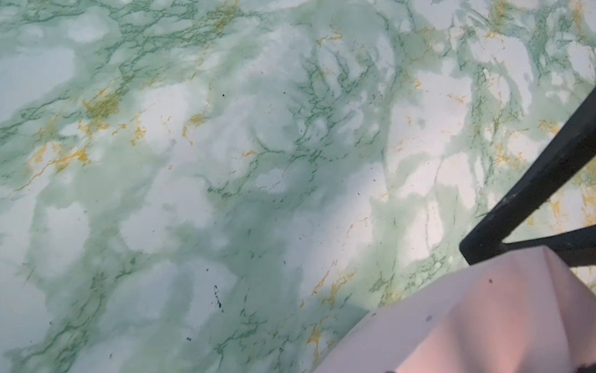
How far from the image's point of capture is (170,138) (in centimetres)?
23.0

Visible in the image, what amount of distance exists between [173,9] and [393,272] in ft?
0.784

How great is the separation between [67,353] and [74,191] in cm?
8.2

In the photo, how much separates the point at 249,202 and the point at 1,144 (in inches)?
5.87

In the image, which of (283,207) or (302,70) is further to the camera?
(302,70)

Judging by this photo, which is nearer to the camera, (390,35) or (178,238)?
(178,238)

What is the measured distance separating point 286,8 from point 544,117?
25.6cm

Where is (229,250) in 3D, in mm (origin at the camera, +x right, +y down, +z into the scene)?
(-42, 36, 218)

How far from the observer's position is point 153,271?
0.199 metres

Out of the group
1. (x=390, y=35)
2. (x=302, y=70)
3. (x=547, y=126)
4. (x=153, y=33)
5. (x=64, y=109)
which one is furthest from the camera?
(x=547, y=126)

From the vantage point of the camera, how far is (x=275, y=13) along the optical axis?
0.295 metres

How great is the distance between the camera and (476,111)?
0.330 metres

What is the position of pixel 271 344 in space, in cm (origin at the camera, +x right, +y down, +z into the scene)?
(-1.6, 8.5, 20.8)

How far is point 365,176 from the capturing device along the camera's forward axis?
0.884 feet

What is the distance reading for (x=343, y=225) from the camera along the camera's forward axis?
250mm

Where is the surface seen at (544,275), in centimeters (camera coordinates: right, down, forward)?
(7.8, 2.7, 12.3)

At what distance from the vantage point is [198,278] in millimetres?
206

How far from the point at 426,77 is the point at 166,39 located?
21.8cm

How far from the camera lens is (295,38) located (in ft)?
0.961

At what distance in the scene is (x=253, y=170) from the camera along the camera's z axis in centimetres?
24.1

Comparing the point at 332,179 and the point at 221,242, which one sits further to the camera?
the point at 332,179

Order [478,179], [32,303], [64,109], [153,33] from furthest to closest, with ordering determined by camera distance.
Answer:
[478,179] → [153,33] → [64,109] → [32,303]

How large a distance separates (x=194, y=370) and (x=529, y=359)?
0.152 metres
